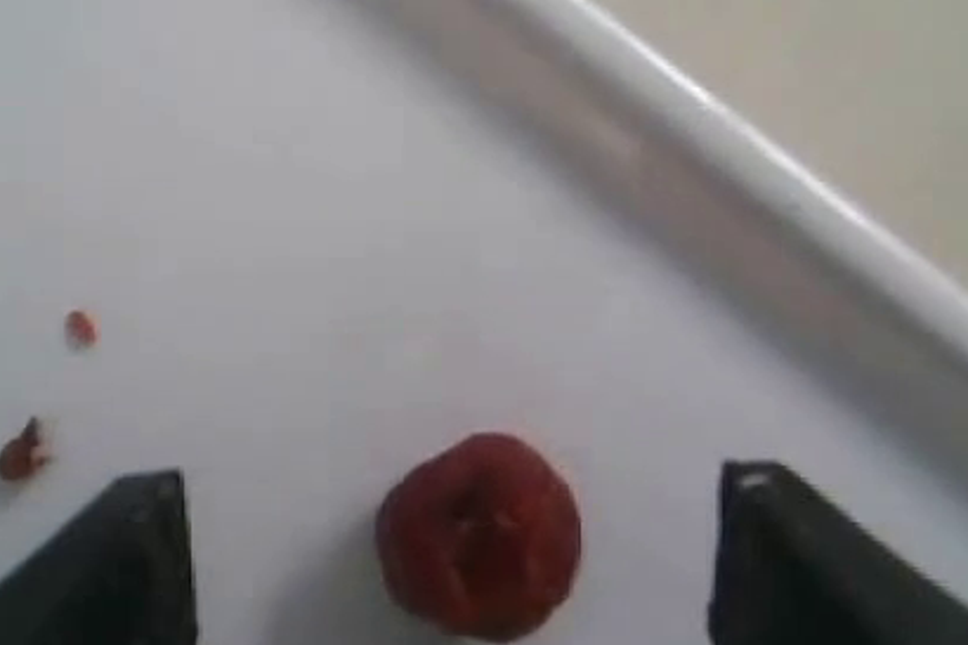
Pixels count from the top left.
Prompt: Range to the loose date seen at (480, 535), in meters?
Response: 0.136

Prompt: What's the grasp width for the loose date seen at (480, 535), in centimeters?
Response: 2.4

